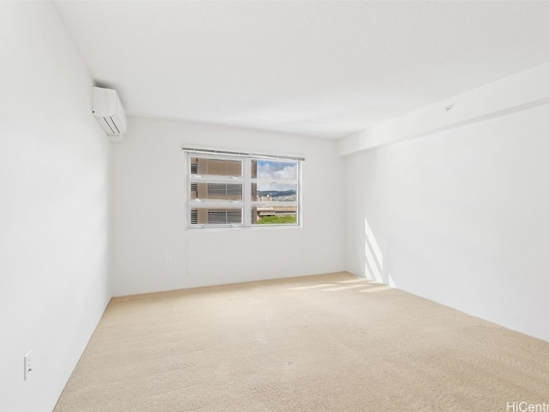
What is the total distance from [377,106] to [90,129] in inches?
125

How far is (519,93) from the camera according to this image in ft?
8.49

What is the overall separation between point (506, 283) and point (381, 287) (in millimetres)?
1669

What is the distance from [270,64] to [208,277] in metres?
3.11

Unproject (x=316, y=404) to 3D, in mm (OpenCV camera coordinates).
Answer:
(260, 1217, 1733)

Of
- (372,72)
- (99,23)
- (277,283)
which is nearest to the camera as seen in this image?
(99,23)

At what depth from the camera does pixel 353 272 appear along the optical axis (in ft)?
16.7

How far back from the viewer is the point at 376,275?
4.58 meters

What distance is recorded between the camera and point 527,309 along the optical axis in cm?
267

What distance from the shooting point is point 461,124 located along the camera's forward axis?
324 centimetres

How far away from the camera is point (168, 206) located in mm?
4091

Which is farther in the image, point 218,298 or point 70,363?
point 218,298

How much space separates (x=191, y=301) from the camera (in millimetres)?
3622

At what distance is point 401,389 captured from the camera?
1867 millimetres

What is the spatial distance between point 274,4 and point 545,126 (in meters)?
2.63

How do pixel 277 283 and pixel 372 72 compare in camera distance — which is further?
pixel 277 283

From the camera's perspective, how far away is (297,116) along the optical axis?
390 centimetres

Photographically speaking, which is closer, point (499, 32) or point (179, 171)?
point (499, 32)

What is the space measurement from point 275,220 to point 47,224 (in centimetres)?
355

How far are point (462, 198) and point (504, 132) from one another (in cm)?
79

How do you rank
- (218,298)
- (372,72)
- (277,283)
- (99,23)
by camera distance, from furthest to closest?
(277,283)
(218,298)
(372,72)
(99,23)

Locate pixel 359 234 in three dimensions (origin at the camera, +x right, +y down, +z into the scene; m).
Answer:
(1.48, 0.50, 4.93)

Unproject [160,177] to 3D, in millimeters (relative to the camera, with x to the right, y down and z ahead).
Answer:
(-1619, -412, 4045)
